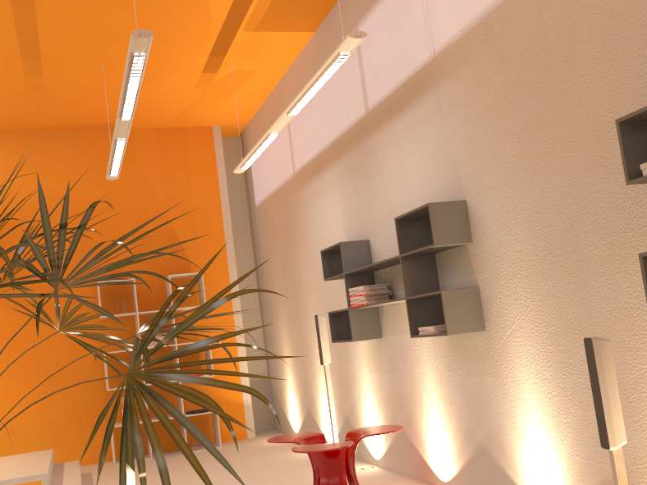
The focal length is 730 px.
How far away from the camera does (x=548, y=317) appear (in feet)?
12.4

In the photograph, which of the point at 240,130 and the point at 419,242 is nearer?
the point at 419,242

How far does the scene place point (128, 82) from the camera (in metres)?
4.38

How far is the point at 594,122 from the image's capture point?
3372 mm

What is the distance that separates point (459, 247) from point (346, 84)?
211 centimetres

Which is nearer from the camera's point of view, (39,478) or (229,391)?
(39,478)

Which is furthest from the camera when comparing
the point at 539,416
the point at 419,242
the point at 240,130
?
the point at 240,130

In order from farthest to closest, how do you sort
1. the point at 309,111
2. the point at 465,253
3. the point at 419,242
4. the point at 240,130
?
the point at 240,130 → the point at 309,111 → the point at 419,242 → the point at 465,253

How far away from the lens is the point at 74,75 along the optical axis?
6.86 meters

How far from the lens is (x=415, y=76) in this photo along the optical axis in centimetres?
493

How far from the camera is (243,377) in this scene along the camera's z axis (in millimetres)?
8687

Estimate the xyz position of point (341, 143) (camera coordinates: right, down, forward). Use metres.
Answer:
(0.16, -0.85, 6.24)

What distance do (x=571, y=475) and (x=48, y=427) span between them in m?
6.05

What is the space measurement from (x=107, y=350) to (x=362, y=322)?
12.5ft

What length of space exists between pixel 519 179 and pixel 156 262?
5557 millimetres

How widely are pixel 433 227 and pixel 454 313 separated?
516mm

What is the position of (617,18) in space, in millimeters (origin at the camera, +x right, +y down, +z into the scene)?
(1250, -956, 3195)

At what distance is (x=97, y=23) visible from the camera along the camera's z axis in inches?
230

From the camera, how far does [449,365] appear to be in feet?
15.7

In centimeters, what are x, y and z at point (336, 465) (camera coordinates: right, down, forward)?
(8, 147, 478)

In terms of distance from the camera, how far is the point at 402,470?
5.60 meters

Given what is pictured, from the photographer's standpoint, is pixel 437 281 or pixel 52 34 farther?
pixel 52 34

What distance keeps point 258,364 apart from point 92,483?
296 centimetres
